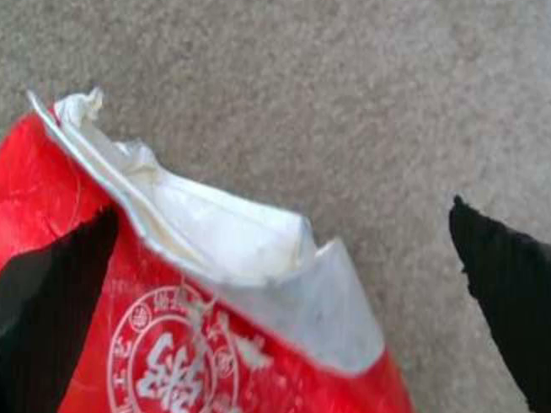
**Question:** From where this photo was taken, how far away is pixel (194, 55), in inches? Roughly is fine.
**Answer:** Its depth is about 7 inches.

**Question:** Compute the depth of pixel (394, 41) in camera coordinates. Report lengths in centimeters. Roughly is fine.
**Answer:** 19 centimeters, roughly.

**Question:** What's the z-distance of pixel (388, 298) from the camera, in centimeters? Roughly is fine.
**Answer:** Estimated at 17 centimeters.

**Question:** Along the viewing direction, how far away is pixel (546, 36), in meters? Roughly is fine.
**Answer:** Depth: 0.20 meters.

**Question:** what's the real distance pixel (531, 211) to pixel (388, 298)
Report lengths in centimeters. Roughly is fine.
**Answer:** ~7 centimeters

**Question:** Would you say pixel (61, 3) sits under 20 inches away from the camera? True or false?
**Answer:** true

